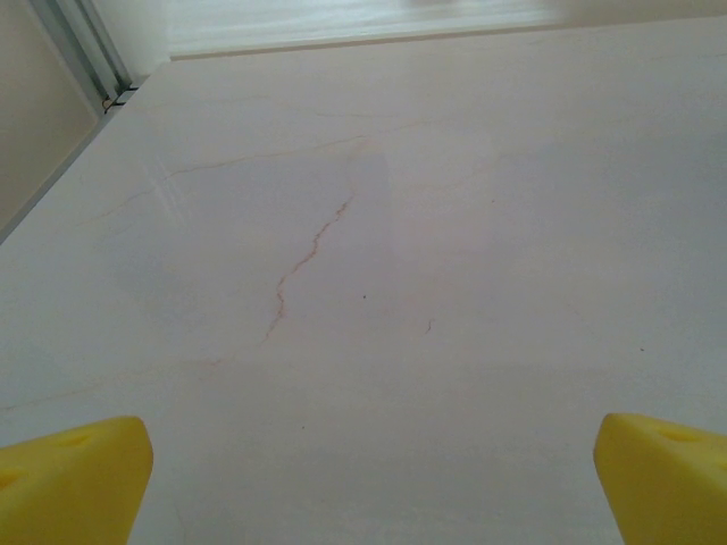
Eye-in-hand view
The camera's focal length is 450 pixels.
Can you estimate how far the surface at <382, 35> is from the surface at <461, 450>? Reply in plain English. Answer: Around 377 millimetres.
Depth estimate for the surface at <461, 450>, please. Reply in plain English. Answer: About 155 millimetres.
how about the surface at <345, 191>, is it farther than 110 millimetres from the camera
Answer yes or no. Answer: yes
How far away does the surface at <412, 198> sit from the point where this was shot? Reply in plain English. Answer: Its depth is about 249 millimetres.
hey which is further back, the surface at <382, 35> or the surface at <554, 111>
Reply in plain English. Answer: The more distant is the surface at <382, 35>.
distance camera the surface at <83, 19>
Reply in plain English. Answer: Depth: 395 millimetres.
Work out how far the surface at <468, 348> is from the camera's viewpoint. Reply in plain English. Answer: I'd estimate 182 millimetres.
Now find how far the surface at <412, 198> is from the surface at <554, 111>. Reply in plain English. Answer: About 126 millimetres.
